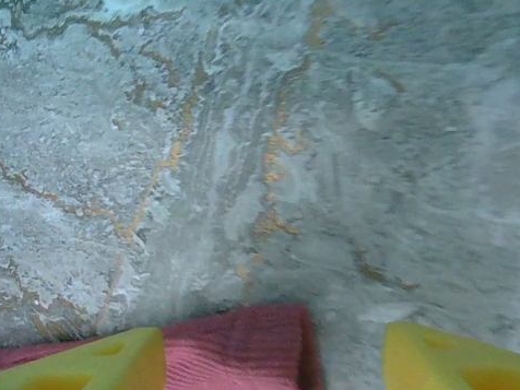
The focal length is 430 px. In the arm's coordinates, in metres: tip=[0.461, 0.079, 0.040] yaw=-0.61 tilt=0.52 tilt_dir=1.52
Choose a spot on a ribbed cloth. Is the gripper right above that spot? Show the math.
Ribbed cloth: pixel (244, 382)
Going straight down, the gripper lands at: (284, 331)
Offset right in the picture: about -0.009 m
Offset up in the picture: about -0.011 m
Picture right, in the arm's axes = (cos(yaw), sin(yaw)) = (cos(-0.61), sin(-0.61)) = (0.820, -0.573)
Picture up, in the arm's axes = (-sin(yaw), cos(yaw)) = (0.573, 0.820)
Move = offset right * picture right + offset up * picture up = -0.009 * (0.820, -0.573) + (-0.011) * (0.573, 0.820) = (-0.014, -0.004) m
Target = tip + move = (0.461, 0.079) + (-0.014, -0.004) = (0.447, 0.075) m
Distance to move = sqrt((-0.014)^2 + (-0.004)^2) = 0.015 m
Lined up (within 0.02 m)? 0.015 < 0.02, so yes
